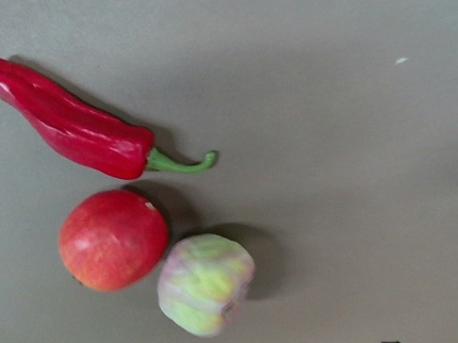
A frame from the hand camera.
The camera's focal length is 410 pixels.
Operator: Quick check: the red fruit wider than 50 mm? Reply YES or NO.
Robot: YES
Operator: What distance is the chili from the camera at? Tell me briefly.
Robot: Estimated at 293 mm.
